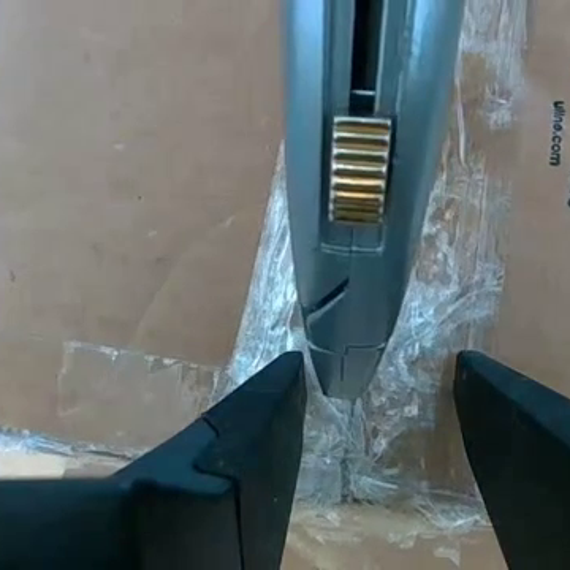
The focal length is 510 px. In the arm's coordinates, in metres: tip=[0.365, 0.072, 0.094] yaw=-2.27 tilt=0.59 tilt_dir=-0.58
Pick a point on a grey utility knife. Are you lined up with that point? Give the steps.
Grey utility knife: pixel (350, 174)
Where the gripper would land: (385, 381)
Offset right in the picture ≈ -0.005 m
Offset up in the picture ≈ 0.027 m
Picture right, in the arm's axes = (cos(yaw), sin(yaw)) = (cos(-2.27), sin(-2.27)) = (-0.644, -0.765)
Picture up, in the arm's axes = (-sin(yaw), cos(yaw)) = (0.765, -0.644)
Move = offset right × picture right + offset up × picture up = -0.005 × (-0.644, -0.765) + 0.027 × (0.765, -0.644) = (0.024, -0.014) m
Target = tip + move = (0.365, 0.072) + (0.024, -0.014) = (0.389, 0.058) m
Length of the move = √(0.024² + (-0.014)²) = 0.028 m
Lined up (within 0.02 m)? 0.028 ≥ 0.02, so no
